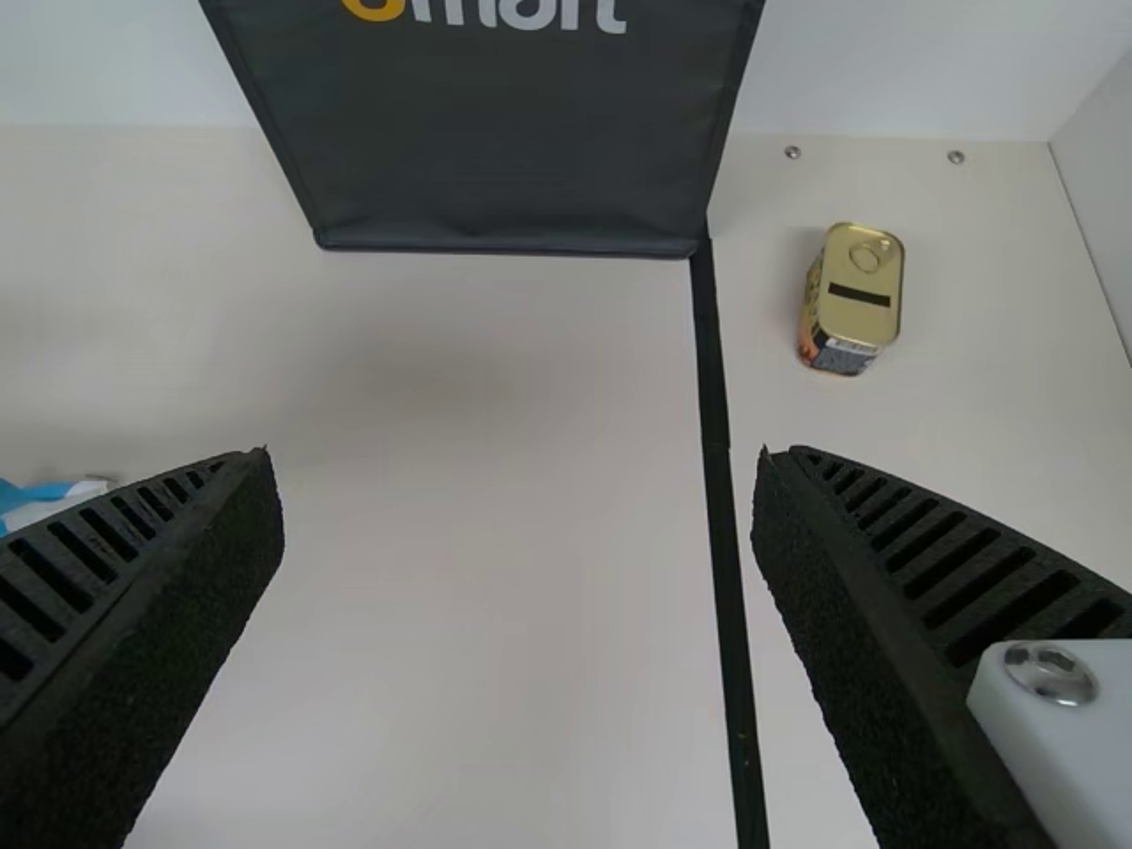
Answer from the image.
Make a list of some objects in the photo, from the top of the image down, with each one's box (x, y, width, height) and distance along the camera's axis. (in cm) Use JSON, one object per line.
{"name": "black fabric storage bin", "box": [202, 0, 560, 256], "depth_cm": 43.3}
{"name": "gold tin can", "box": [799, 223, 105, 154], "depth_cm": 46.6}

